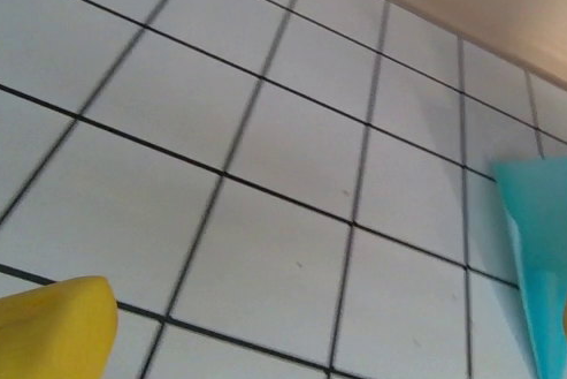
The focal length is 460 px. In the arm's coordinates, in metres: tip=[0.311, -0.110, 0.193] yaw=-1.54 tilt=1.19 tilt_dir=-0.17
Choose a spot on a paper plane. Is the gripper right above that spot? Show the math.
Paper plane: at (542, 248)
Going straight down, the gripper lands: below the image
Gap right in the image ≈ 0.262 m
Gap up in the image ≈ 0.130 m
Image right, in the arm's axes = (cos(yaw), sin(yaw)) = (cos(-1.54), sin(-1.54)) = (0.031, -1.000)
Image up, in the arm's axes = (-sin(yaw), cos(yaw)) = (1.000, 0.031)
Move = gap right × image right + gap up × image up = 0.262 × (0.031, -1.000) + 0.130 × (1.000, 0.031) = (0.138, -0.258) m
Target = tip + move = (0.311, -0.110) + (0.138, -0.258) = (0.449, -0.368) m
Distance to move = √(0.138² + (-0.258)²) = 0.293 m
Lined up (within 0.02 m)? 0.293 ≥ 0.02, so no
